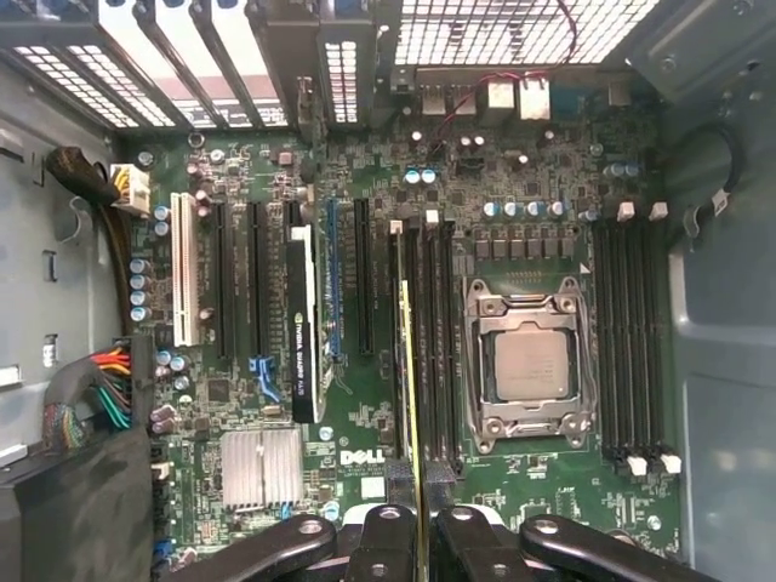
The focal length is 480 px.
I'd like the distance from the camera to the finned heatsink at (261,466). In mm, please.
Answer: 270 mm
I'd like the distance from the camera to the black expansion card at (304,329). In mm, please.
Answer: 213 mm
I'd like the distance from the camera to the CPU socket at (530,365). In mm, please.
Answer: 281 mm
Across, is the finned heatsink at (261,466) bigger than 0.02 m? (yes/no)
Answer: Yes
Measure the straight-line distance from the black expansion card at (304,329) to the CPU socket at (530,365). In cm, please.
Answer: 14.0 cm
